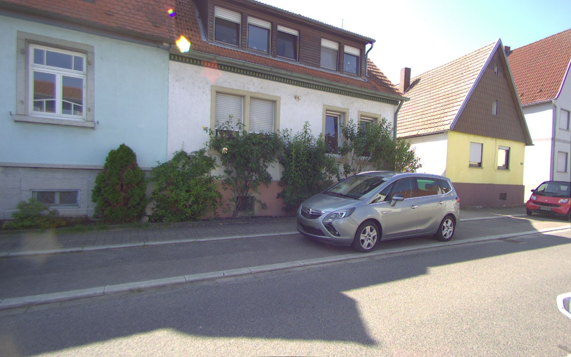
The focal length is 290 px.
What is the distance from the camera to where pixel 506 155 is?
54.3ft

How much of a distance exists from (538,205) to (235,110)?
13.3 m

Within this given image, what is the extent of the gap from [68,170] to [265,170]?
513 centimetres

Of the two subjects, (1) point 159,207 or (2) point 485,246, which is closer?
(2) point 485,246

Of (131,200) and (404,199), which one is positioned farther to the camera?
(131,200)

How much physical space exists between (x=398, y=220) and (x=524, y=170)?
19.7 m

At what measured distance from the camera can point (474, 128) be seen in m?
14.9

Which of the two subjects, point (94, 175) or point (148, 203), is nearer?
point (94, 175)

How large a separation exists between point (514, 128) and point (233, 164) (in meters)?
16.8

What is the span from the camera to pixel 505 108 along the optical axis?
16211mm

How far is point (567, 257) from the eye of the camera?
6010mm

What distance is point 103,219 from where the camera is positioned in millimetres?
7077

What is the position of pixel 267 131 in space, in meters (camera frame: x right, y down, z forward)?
(-0.65, -1.57, 9.67)

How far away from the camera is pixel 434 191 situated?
7262 millimetres

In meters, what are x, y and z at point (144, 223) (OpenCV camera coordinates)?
(-3.48, 1.01, 7.10)

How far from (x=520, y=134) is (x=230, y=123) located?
56.9 feet

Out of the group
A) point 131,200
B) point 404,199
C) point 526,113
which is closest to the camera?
point 404,199

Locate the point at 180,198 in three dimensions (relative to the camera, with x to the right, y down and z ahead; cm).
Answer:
(-280, 44, 761)

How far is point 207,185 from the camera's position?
329 inches

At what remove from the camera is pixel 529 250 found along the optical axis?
21.3ft

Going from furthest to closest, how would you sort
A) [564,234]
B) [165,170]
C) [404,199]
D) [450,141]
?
[450,141], [564,234], [165,170], [404,199]

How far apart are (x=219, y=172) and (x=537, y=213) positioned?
1418 centimetres

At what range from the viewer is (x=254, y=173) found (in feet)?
30.7
